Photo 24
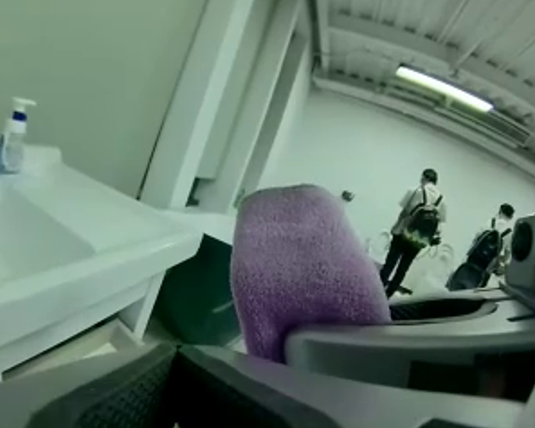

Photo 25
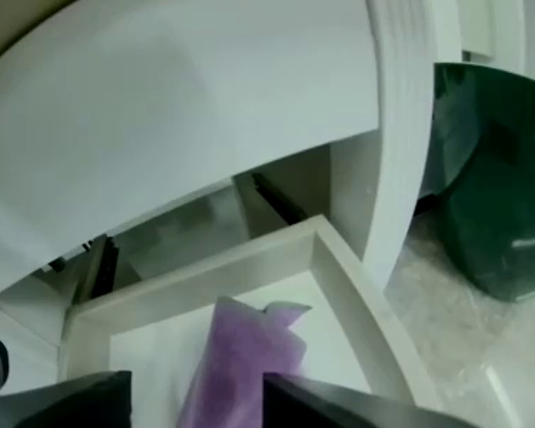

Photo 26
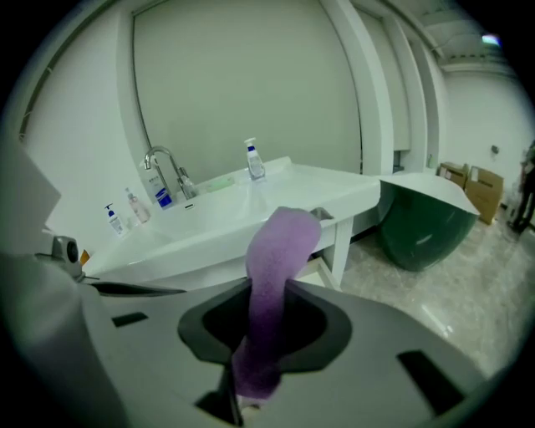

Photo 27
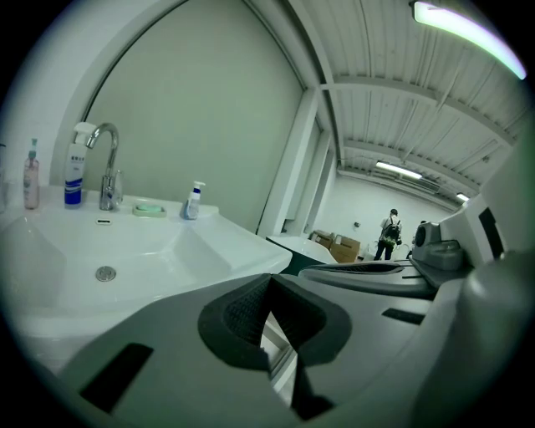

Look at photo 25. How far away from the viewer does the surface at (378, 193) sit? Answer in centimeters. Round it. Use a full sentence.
Along the camera's viewing axis, the surface at (378, 193) is 14cm out.

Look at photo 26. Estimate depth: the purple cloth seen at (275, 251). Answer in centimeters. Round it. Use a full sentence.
The depth of the purple cloth seen at (275, 251) is 10cm.

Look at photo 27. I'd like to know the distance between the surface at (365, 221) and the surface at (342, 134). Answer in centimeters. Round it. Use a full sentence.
Measured point to point, the surface at (365, 221) and the surface at (342, 134) are 271cm apart.

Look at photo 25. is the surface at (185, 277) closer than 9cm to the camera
No

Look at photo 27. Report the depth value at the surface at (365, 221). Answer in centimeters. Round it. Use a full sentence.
The camera sees the surface at (365, 221) at a depth of 344cm.

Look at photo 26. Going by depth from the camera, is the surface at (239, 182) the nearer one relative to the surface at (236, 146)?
Yes

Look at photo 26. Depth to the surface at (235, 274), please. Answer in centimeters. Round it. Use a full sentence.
Measured from the camera, the surface at (235, 274) is 25cm away.

